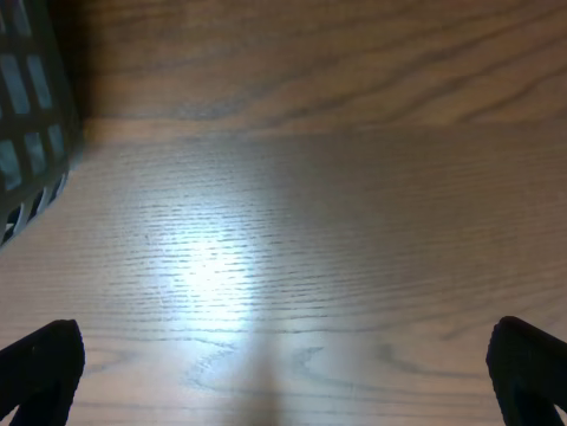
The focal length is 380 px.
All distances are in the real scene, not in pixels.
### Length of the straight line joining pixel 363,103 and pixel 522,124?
approx. 10.7 centimetres

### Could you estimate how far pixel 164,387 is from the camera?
approx. 35.0 centimetres

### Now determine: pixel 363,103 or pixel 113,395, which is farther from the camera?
pixel 113,395

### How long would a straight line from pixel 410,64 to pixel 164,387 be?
approx. 33.4 centimetres

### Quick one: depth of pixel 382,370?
approx. 33.3 centimetres

